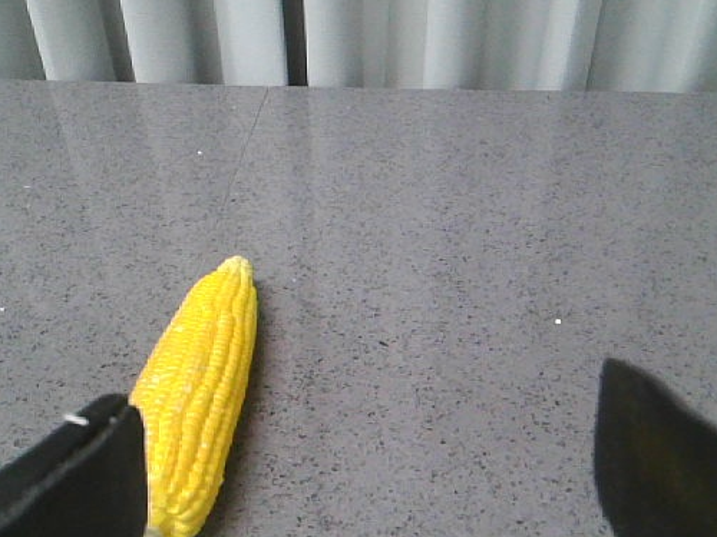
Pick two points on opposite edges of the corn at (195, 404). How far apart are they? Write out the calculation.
True span ≈ 4.9 cm
Opposite edges: (134, 388), (238, 415)
Apparent span = √((238 - 134)² + (415 - 388)²) = 107 px
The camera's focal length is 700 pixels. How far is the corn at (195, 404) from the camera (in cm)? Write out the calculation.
Depth = focal length · true span / apparent span = 700 · 4.9 / 107 = 32.1 cm
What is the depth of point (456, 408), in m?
0.371
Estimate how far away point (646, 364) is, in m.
0.396
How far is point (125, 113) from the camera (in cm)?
65.1
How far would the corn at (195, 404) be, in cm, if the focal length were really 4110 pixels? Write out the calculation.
Depth = focal length · true span / apparent span = 4110 · 4.9 / 107 = 188.2 cm
